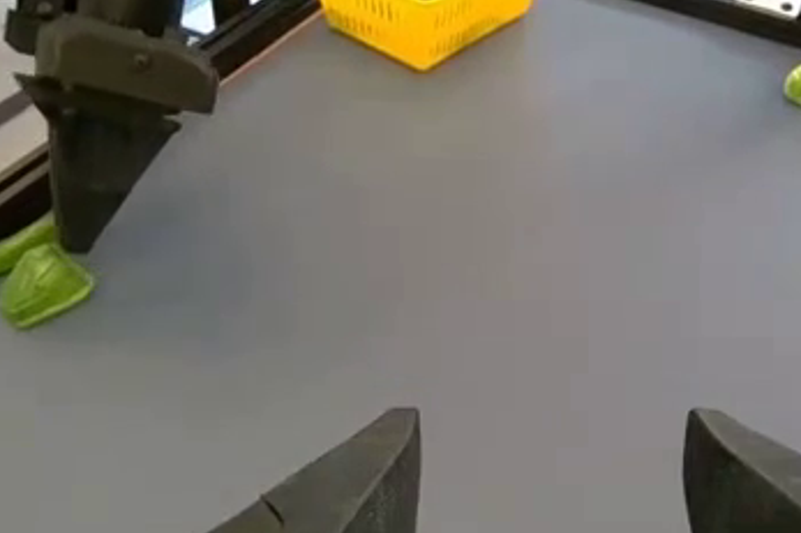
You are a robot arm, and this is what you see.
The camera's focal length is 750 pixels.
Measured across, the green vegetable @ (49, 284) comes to 4 cm.
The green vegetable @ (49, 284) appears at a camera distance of 33 cm.
